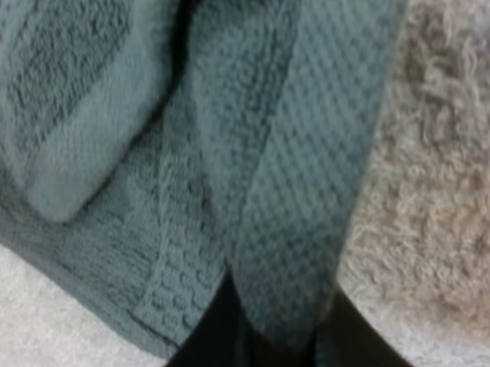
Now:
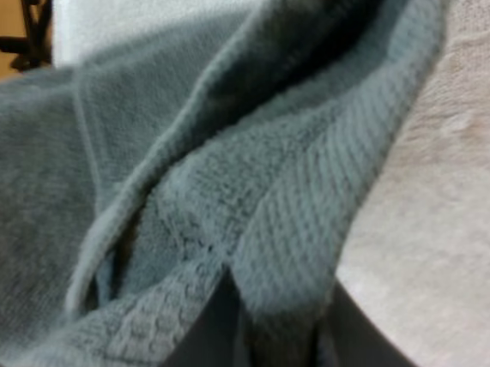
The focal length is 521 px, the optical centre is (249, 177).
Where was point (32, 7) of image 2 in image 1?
out of view
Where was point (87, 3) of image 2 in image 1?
out of view
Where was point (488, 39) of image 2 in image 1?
out of view
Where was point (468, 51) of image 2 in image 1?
out of view
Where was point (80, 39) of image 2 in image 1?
out of view
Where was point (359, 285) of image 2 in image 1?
out of view
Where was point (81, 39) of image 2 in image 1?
out of view
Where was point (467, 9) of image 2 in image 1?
out of view
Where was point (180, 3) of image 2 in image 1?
out of view
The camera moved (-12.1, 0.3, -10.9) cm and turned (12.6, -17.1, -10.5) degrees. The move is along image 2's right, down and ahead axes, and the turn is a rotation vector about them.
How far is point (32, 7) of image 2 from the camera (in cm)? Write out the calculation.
Match in image 1: out of view, so can't triangulate
Depth ≈ 178.4 cm
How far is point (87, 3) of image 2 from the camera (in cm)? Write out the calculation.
Match in image 1: out of view, so can't triangulate
Depth ≈ 57.7 cm
